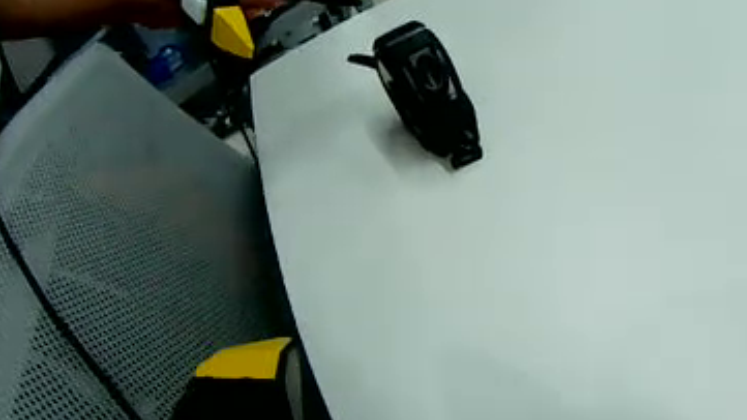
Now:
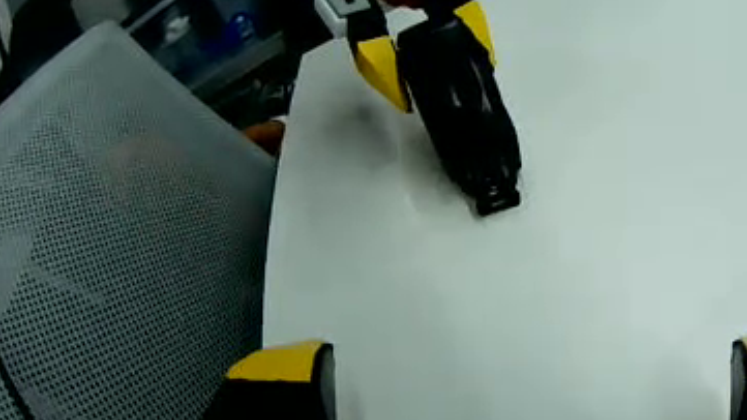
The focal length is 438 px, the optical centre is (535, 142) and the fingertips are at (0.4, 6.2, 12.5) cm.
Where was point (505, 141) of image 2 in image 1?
[468, 119]
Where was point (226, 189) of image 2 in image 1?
[219, 192]
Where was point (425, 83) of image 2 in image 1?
[403, 76]
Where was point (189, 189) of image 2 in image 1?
[188, 193]
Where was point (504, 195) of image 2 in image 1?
[472, 153]
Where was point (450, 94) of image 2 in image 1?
[426, 78]
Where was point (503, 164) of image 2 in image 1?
[468, 133]
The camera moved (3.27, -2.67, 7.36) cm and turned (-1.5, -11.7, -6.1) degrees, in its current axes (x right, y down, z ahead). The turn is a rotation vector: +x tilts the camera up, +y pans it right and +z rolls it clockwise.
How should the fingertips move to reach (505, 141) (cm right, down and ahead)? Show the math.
Match in image 1: (468, 119)
Lens distortion: small
Corrected for the turn = (468, 119) rotated by (1.5, 11.7, 6.1) degrees = (561, 106)
Parallax in x = 561 − 505 = 56 px
Pixels from centre = 561 − 535 = 26 px
Depth = (focal length × move right − pixels from centre × move ahead) / parallax = (438 × 3.27 − 26 × 7.36) / 56 = (1432.26 − 191.36) / 56 = 1240.9 / 56 = 22.2 cm
Right of the camera = (x − centre x) × depth / focal length = (505 − 535) × 22.2 / 438 = -1.5 cm
Down from the camera = (y − centre y) × depth / focal length = (141 − 142) × 22.2 / 438 = -0.1 cm
From the fingertips = (right, down, depth) − fingertips = (-1.5, -0.1, 22.2) − (0.4, 6.2, 12.5) = (-1.9, -6.3, 9.7) cm
Between the fingers? no
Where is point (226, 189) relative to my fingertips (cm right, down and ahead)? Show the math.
Match in image 1: (219, 192)
Lens distortion: significant, but it mostly cancels in the depth
Corrected for the turn = (219, 192) rotated by (1.5, 11.7, 6.1) degrees = (337, 150)
Parallax in x = 337 − 226 = 111 px
Pixels from centre = 337 − 535 = -198 px
Depth = (focal length × move right − pixels from centre × move ahead) / parallax = (438 × 3.27 − (-198) × 7.36) / 111 = (1432.26 − (-1457.28)) / 111 = 2889.54 / 111 = 26.0 cm
Right of the camera ≈ -22.4 cm
Down from the camera ≈ 3.4 cm
From the fingertips = (right, down, depth) − fingertips = (-22.4, 3.4, 26.0) − (0.4, 6.2, 12.5) = (-22.8, -2.8, 13.5) cm
Between the fingers? no
